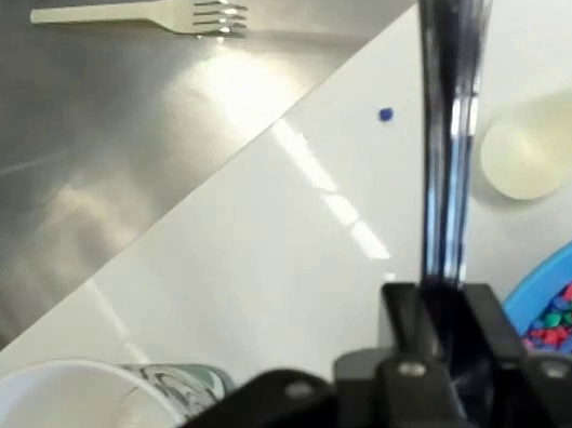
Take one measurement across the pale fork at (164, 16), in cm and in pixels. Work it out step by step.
Real span ≈ 15.2 cm
Edge pixels: (30, 16), (247, 16)
Span in pixels = 247 - 30 = 217 px
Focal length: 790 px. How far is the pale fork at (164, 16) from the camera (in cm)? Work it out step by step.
Distance = focal length × real span / span in pixels = 790 × 15.2 / 217 = 55.3 cm
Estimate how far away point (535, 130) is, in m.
0.315
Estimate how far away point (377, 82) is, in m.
0.337
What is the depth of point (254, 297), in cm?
34.7
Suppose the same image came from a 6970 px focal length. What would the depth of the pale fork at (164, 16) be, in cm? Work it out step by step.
Distance = focal length × real span / span in pixels = 6970 × 15.2 / 217 = 488.2 cm
